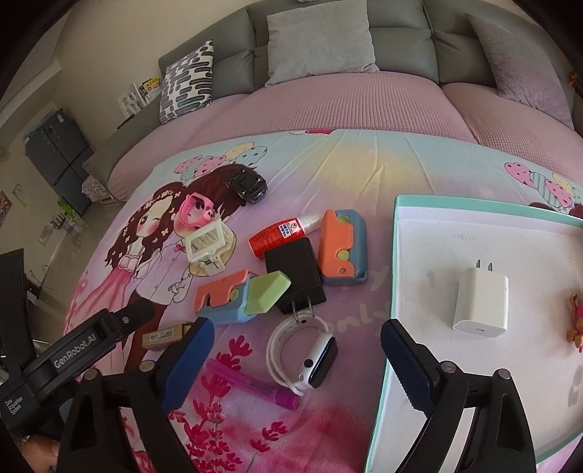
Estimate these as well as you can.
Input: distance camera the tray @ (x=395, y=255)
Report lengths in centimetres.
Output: Depth: 14.7 cm.
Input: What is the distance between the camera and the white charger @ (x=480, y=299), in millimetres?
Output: 110 mm or so.
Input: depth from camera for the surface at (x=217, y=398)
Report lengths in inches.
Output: About 6.0 in.
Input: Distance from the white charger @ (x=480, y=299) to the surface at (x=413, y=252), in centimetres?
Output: Estimated: 7.4 cm.
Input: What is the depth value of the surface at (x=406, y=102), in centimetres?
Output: 34.9 cm or so.
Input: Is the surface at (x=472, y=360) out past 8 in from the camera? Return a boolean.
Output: false
